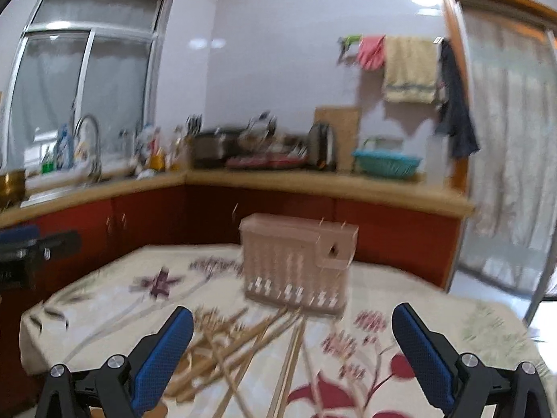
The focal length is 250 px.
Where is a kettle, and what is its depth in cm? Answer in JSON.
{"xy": [321, 138], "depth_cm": 96.6}
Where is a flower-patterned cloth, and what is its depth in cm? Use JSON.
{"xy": [100, 316], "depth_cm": 34.2}
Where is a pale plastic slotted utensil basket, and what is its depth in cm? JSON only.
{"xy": [297, 261], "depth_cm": 37.5}
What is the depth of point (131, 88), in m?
1.238
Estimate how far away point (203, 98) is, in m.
1.597
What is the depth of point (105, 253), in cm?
75.9
